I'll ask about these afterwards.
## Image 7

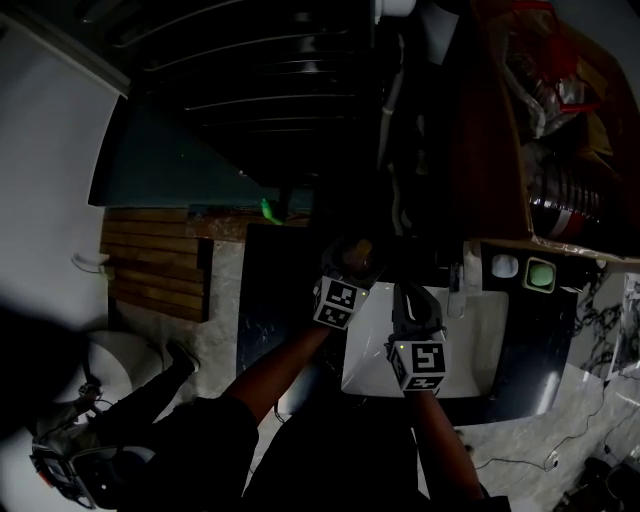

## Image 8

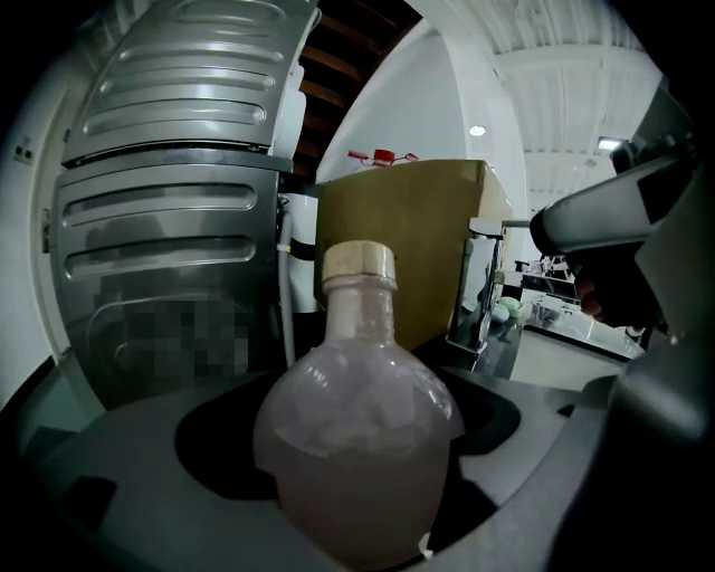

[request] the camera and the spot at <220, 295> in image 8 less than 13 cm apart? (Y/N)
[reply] N
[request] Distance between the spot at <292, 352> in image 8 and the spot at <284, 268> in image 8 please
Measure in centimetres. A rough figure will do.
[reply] about 21 cm
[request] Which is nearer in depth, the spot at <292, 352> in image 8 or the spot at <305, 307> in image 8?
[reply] the spot at <292, 352> in image 8
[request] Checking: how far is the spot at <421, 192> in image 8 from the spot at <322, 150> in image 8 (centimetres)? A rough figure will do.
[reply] about 178 cm
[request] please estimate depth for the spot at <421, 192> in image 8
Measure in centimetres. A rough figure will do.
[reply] about 27 cm
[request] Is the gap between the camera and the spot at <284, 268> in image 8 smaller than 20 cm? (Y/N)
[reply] N
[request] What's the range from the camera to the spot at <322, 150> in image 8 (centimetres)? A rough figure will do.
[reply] about 145 cm
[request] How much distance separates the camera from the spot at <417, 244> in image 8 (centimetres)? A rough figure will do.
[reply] about 29 cm
